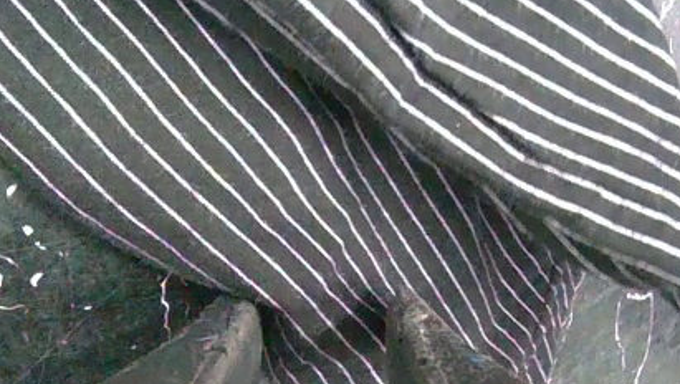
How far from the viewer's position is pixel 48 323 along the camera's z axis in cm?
12.6

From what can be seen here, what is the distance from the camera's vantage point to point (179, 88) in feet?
0.389

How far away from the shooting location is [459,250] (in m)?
0.166

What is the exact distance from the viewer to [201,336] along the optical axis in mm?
108

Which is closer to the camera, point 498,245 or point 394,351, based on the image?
point 394,351

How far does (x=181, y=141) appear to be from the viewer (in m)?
0.120

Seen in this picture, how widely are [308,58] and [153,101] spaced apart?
26 millimetres

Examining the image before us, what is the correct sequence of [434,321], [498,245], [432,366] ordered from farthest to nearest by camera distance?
[498,245] → [434,321] → [432,366]

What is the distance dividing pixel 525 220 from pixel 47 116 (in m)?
0.084

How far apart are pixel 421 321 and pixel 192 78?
0.055m

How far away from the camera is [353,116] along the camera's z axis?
140mm

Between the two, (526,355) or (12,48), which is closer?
(12,48)

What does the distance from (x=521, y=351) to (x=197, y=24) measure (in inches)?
4.89

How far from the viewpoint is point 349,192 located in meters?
0.144

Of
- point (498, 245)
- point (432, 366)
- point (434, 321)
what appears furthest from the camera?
point (498, 245)

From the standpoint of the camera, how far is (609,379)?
258 mm

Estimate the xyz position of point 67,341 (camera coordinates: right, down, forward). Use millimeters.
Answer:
(-50, 27, 129)

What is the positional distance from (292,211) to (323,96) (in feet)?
0.073

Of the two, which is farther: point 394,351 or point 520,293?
point 520,293

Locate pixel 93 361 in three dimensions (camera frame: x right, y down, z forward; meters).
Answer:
(-0.047, 0.032, 0.133)

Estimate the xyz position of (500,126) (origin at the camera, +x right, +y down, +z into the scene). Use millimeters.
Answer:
(26, -11, 117)

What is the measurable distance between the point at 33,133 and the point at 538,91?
0.080 metres

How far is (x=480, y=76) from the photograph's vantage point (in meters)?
0.113
